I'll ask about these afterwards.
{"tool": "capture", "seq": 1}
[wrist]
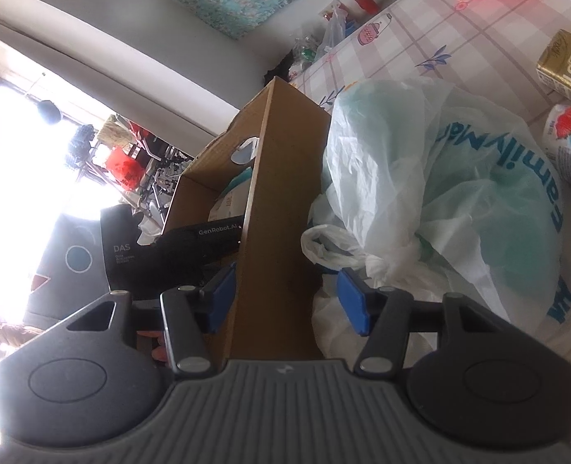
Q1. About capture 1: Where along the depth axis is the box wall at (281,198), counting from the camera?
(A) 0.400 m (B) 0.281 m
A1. B

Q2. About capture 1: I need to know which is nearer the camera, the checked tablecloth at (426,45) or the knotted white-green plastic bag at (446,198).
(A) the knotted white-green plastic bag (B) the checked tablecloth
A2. A

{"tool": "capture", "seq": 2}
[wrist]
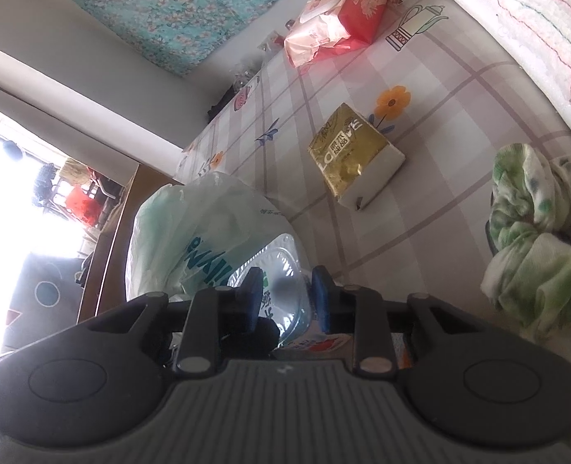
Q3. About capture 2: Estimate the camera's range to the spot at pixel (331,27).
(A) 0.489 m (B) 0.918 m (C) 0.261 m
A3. C

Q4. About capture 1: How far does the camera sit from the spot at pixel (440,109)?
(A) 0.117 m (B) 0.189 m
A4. B

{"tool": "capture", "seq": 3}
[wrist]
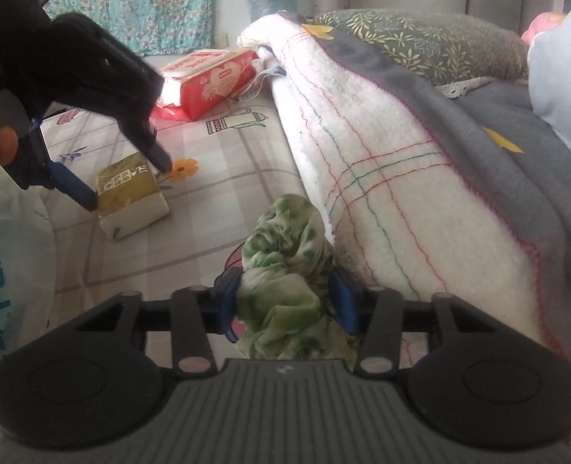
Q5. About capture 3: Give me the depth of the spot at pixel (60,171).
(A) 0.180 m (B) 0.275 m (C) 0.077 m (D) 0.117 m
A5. A

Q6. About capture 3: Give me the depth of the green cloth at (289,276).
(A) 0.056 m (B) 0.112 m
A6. B

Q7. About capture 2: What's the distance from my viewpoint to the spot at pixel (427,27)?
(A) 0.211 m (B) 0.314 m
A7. A

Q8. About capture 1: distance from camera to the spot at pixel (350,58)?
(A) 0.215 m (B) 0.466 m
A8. B

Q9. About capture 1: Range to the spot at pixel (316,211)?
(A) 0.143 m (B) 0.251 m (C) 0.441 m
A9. B

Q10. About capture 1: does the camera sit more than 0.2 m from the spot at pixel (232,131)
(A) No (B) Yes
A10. B

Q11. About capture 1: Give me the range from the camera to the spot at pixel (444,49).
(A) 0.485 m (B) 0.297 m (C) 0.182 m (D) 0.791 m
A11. B

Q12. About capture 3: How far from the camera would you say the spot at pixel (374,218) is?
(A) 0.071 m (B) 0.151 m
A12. B

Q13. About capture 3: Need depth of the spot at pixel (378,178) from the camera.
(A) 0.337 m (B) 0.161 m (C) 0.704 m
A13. B

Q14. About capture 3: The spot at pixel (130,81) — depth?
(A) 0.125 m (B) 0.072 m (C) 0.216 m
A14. A

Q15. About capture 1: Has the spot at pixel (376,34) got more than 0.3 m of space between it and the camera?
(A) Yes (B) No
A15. A

